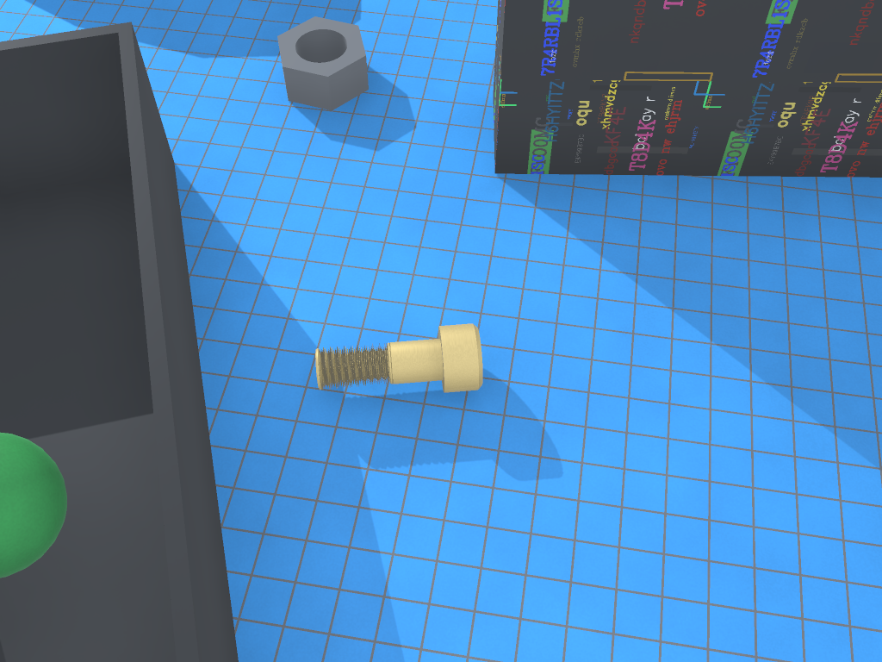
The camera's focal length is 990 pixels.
the surface at (824, 156) depth from viewpoint = 0.427 meters
camera depth of the bolt at pixel (410, 361) = 0.358 meters
more distant: the nut at pixel (326, 77) or the surface at (463, 537) = The nut at pixel (326, 77)
the surface at (215, 659) depth from viewpoint = 0.267 meters
the surface at (180, 256) z-depth = 0.388 meters
the surface at (95, 622) camera range = 0.319 meters
